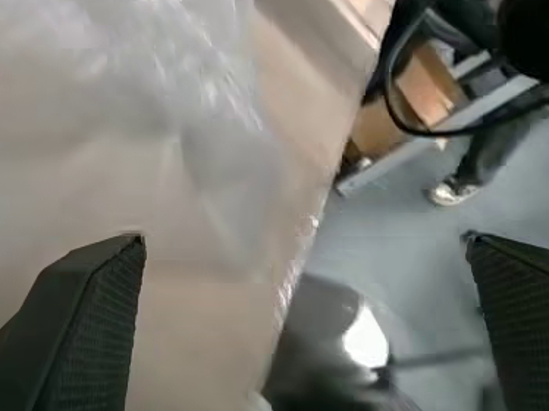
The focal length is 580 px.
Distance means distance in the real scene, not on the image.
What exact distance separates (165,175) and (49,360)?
0.114 meters

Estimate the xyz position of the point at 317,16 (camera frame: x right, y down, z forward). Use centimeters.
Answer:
(2.4, -10.4, 32.2)

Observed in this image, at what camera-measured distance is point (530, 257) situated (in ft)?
0.290

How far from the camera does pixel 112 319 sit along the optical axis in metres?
0.083

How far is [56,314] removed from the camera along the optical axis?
0.230 ft

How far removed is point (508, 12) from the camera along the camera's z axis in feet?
0.923

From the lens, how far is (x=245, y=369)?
0.170 meters

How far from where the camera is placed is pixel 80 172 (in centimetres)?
15.0

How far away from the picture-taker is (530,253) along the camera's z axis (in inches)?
3.55

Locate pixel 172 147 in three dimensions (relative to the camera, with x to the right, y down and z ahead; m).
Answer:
(-0.032, -0.018, 0.179)

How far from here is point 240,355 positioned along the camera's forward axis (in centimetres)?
17.1

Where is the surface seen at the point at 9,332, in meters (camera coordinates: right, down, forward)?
(-0.032, 0.015, 0.067)

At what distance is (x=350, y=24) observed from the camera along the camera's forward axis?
1.155 feet
